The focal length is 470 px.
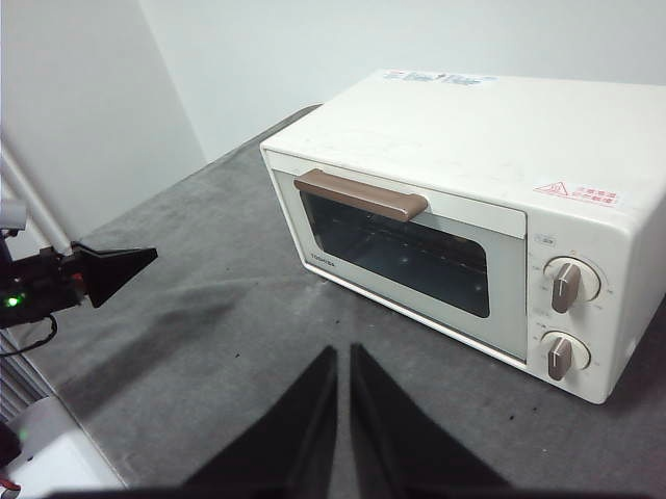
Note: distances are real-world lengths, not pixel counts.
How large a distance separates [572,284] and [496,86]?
0.247m

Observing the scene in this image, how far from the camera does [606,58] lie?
67.2 cm

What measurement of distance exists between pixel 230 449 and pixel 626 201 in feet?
0.980

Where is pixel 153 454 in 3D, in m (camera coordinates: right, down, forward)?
(-0.184, 0.203, 0.463)

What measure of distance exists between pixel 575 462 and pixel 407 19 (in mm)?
739

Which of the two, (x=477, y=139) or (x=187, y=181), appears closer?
(x=477, y=139)

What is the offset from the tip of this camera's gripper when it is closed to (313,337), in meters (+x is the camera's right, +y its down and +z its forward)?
(-0.033, 0.073, 0.416)

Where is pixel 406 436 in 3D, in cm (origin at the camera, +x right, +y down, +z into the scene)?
(1.1, 3.1, 7.8)

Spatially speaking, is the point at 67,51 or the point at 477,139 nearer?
the point at 477,139

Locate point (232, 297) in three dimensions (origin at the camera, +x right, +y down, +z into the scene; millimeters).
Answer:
(-145, 67, 626)

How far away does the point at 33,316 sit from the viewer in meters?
0.455

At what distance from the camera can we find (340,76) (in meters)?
1.017

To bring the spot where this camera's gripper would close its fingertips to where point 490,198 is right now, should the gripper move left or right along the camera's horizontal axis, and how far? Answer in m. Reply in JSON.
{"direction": "right", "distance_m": 0.104}

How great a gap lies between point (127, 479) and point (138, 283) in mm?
319

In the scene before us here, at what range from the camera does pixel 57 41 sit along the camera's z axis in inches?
49.19

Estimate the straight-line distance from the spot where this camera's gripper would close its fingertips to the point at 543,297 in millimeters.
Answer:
269

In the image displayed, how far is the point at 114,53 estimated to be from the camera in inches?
53.60

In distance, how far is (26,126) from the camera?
1255 millimetres

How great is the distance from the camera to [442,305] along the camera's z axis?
1.484 ft

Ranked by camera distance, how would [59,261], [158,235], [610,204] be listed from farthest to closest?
[158,235]
[59,261]
[610,204]

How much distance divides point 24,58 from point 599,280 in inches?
56.22

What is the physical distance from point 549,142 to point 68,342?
2.040ft

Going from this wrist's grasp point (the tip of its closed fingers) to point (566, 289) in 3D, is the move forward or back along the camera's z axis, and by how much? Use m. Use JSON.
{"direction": "forward", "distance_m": 0.185}

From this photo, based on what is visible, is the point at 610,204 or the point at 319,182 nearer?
the point at 610,204

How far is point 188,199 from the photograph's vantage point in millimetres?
883

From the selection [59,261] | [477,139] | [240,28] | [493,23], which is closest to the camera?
[477,139]

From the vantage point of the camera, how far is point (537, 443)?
390 mm
